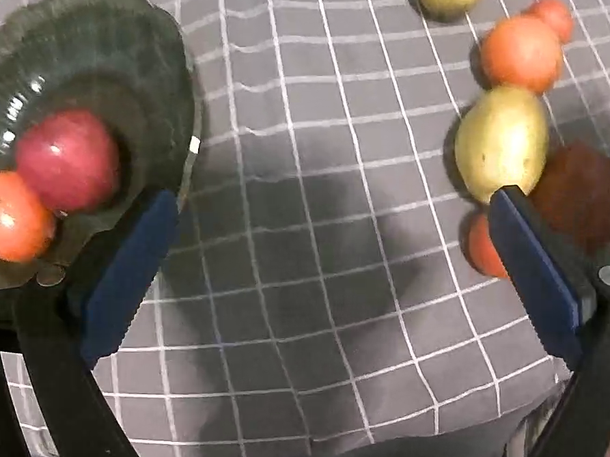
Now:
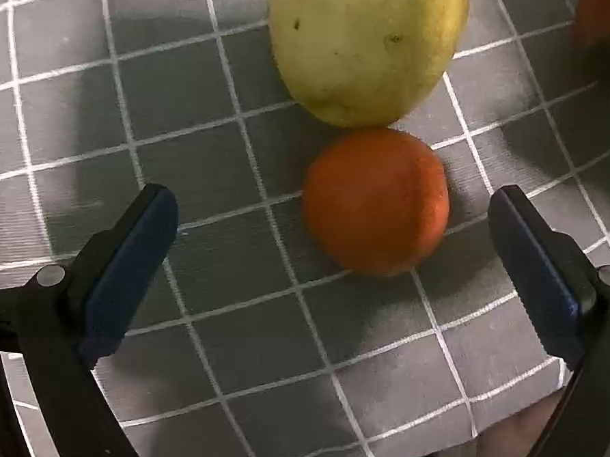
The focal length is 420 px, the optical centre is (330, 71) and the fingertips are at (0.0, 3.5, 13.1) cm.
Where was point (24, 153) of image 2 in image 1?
[307, 216]
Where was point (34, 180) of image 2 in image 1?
[313, 232]
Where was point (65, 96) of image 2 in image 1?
[332, 184]
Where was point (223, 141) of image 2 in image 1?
[422, 214]
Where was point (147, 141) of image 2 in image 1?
[381, 212]
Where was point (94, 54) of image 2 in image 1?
[348, 161]
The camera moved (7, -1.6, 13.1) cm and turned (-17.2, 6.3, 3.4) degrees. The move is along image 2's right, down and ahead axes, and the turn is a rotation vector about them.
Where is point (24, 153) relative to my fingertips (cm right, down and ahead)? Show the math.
Same point in image 1: (307, 216)
Lens distortion: too large to triangulate
Estimated depth ~ 11.9 cm
Right of the camera ~ -11.0 cm
Down from the camera ~ 2.9 cm
From the fingertips = (right, down, depth) - fingertips = (-11.0, 2.9, 11.9) - (0.0, 3.5, 13.1) = (-11.0, -0.6, -1.2) cm
Would the fingertips close on that exact spot? no
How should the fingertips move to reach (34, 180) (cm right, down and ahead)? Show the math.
Same point in image 1: (313, 232)
Lens distortion: too large to triangulate
Estimated depth ~ 11.7 cm
Right of the camera ~ -10.4 cm
Down from the camera ~ 3.8 cm
From the fingertips = (right, down, depth) - fingertips = (-10.4, 3.8, 11.7) - (0.0, 3.5, 13.1) = (-10.4, 0.3, -1.4) cm
Would the fingertips close on that exact spot? no
